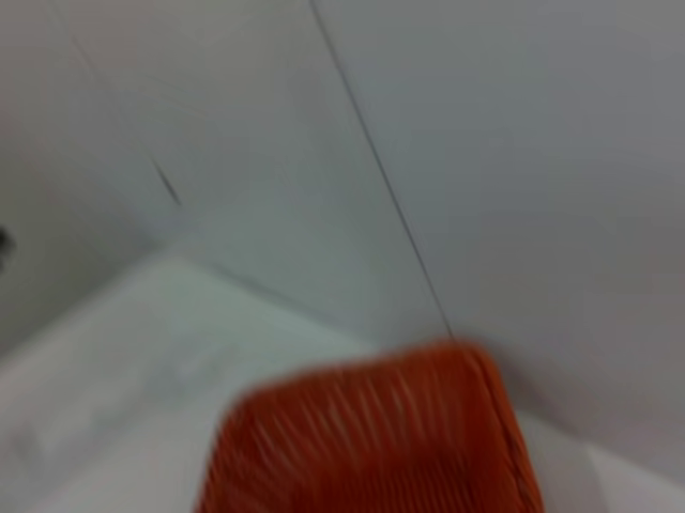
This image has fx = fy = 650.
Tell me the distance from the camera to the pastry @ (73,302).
I don't see a pastry.
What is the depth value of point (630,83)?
10 inches
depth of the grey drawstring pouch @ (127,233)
I can't spot any grey drawstring pouch.
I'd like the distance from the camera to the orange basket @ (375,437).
20 inches
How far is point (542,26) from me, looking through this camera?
11 inches
